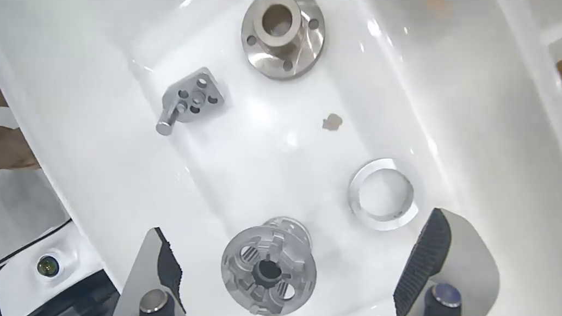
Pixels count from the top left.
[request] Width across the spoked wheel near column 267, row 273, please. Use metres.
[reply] 0.057
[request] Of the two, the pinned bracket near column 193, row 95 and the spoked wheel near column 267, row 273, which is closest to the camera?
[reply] spoked wheel
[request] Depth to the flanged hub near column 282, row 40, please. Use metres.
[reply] 0.166
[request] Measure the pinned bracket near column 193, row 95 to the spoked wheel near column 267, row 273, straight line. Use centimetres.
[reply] 13.4
